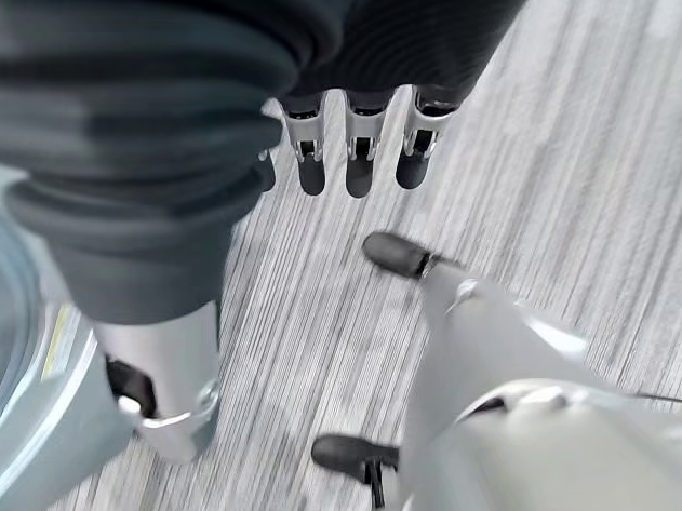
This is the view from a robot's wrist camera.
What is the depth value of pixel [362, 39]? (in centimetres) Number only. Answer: 6.6
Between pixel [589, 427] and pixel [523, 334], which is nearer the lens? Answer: pixel [589, 427]
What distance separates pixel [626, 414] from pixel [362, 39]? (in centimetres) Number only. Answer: 17.3
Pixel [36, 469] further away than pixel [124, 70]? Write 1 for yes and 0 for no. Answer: 1
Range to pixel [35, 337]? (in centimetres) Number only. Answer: 31.7
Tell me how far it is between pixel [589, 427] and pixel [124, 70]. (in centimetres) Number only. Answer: 17.7
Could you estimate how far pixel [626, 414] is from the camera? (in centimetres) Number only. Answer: 14.2
